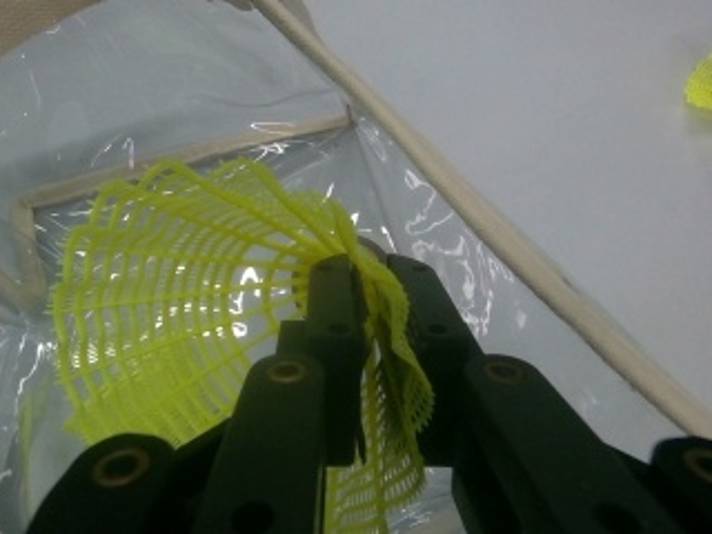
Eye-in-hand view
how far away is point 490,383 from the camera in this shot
0.070 metres
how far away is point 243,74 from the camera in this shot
0.301 metres
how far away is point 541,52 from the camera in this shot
0.363 metres
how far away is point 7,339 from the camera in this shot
0.239 metres
